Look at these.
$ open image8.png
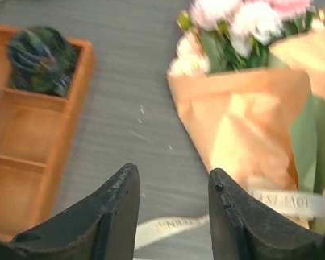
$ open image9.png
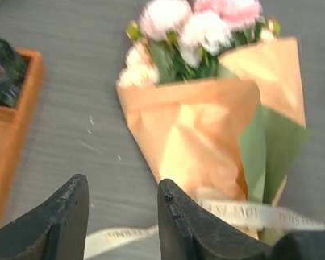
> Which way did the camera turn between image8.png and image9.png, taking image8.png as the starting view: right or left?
right
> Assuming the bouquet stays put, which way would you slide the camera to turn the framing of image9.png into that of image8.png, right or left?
left
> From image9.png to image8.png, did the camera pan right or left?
left
